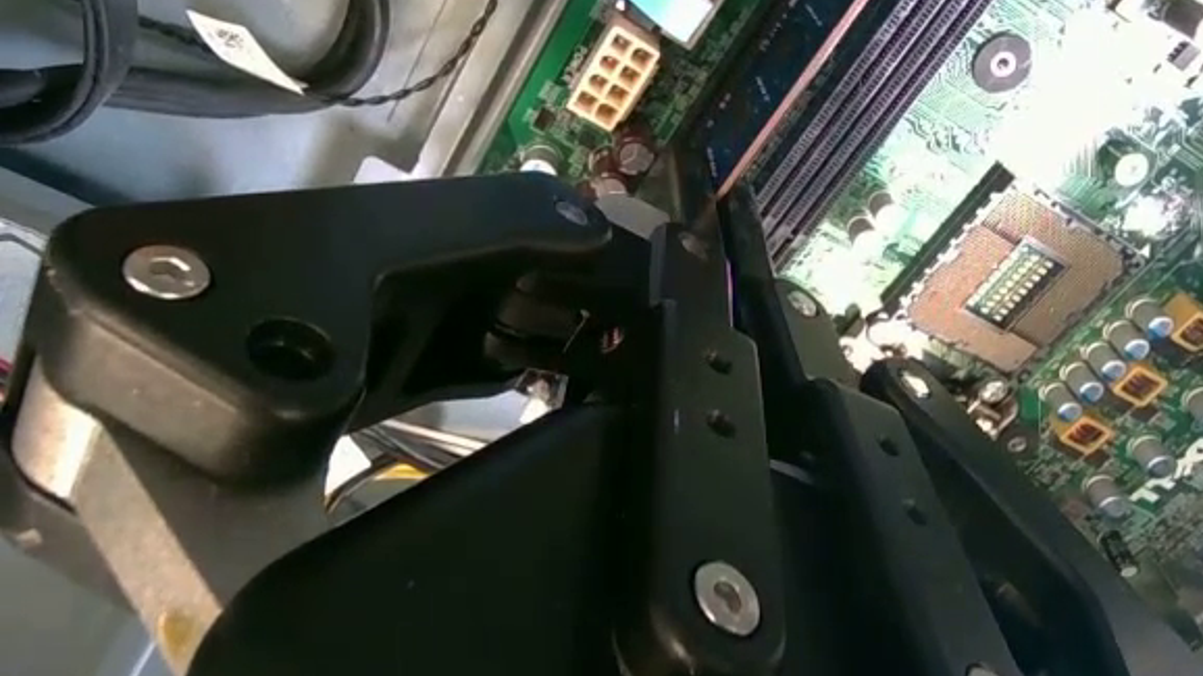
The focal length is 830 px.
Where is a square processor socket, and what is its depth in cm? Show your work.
Position in the image: (1025, 269)
Opposite edges: (951, 344), (1075, 221)
Size in pixels = √((1075 - 951)² + (344 - 221)²) = 175 px
Real size ≈ 3.9 cm
Depth = focal length · real size / size in pixels = 830 · 3.9 / 175 = 18.5 cm
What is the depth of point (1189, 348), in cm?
19.0
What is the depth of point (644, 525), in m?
0.067
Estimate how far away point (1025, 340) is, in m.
0.195
